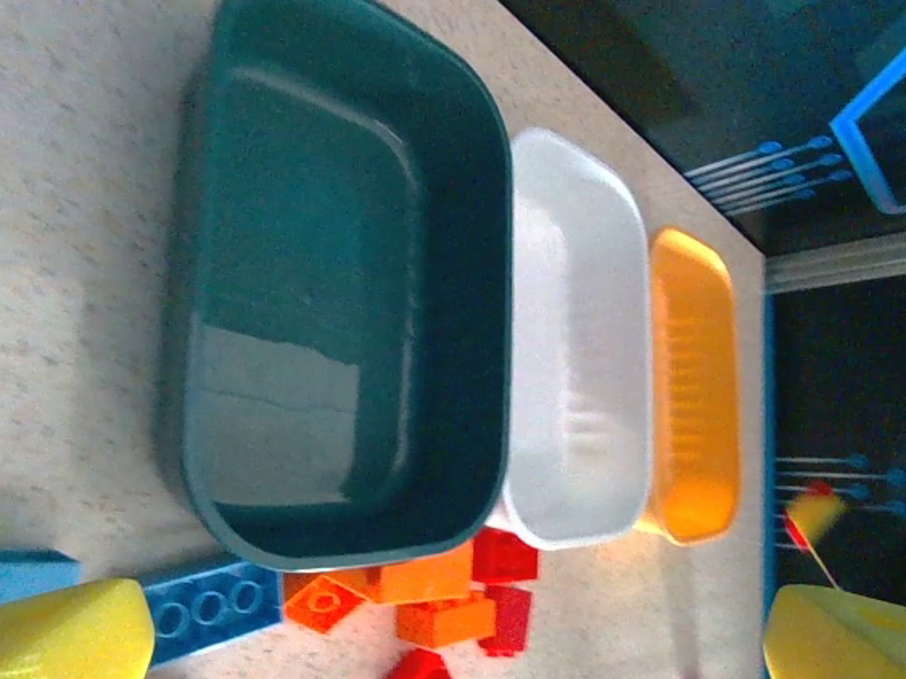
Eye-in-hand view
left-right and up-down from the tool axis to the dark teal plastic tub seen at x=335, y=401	Left by 6.2 cm, down by 8.0 cm
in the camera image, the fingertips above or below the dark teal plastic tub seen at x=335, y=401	Below
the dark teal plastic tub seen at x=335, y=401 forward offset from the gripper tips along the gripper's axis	21.3 cm
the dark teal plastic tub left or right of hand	Left
